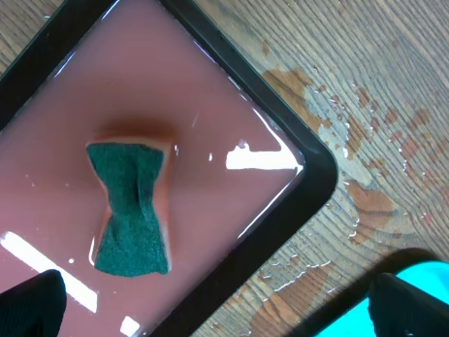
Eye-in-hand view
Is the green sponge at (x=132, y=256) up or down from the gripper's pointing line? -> Go down.
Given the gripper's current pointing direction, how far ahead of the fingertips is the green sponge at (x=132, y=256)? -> 3.6 inches forward.
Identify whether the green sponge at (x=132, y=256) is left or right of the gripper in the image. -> Left, as far as I can tell.
